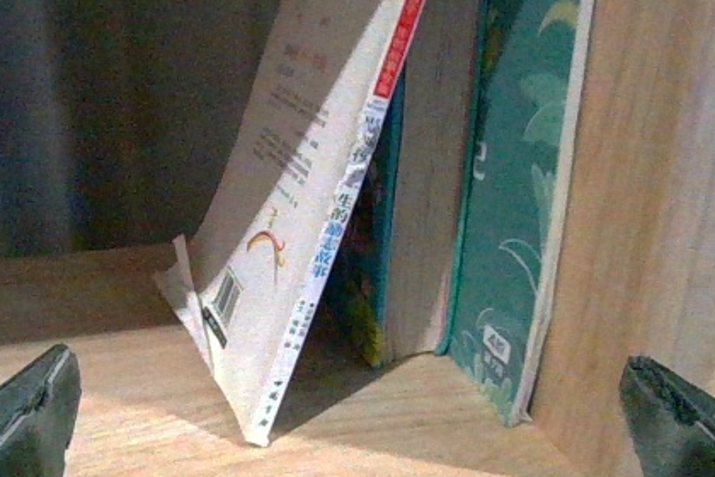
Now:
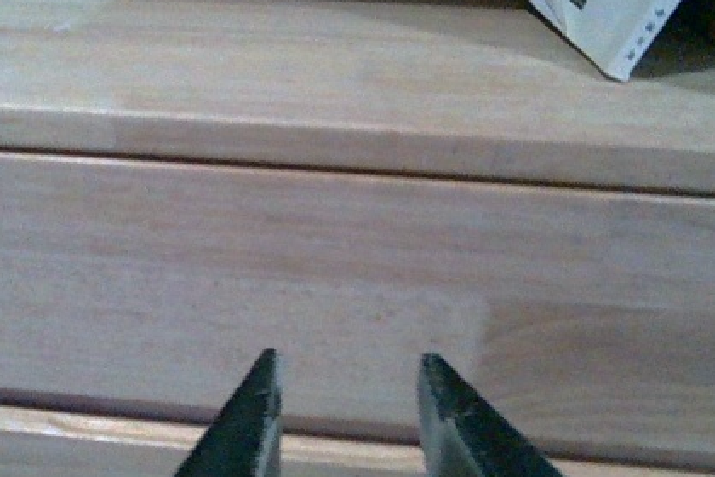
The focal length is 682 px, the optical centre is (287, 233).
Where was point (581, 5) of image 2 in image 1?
[223, 344]
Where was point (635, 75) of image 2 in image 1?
[276, 431]
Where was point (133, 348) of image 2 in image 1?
out of view
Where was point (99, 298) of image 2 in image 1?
out of view
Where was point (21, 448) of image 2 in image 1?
out of view
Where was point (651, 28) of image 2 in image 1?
[274, 396]
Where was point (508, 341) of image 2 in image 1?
out of view
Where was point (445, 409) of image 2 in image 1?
on the gripper
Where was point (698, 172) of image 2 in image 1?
out of view
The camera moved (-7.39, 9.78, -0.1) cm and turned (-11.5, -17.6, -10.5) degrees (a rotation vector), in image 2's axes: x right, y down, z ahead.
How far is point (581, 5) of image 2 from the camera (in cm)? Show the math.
Same point in image 1: (223, 344)
Lens distortion: small
Without the rotation = (223, 344) rotated by (11.5, 17.6, 10.5) degrees = (427, 212)
Disparity in y = 212 - 5 = 207 px
Pixels from centre = 212 - 233 = -21 px
Depth = (focal length * move down - pixels from centre * move ahead) / disparity = (682 * 9.78 - (-21) * (-0.1)) / 207 = (6669.96 - 2.1) / 207 = 6667.86 / 207 = 32.2 cm
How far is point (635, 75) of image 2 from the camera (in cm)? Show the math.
Same point in image 1: (276, 431)
Lens distortion: small
Without the rotation = (276, 431) rotated by (11.5, 17.6, 10.5) degrees = (463, 307)
Disparity in y = 307 - 75 = 232 px
Pixels from centre = 307 - 233 = 74 px
Depth = (focal length * move down - pixels from centre * move ahead) / disparity = (682 * 9.78 - 74 * (-0.1)) / 232 = (6669.96 - (-7.4)) / 232 = 6677.36 / 232 = 28.8 cm
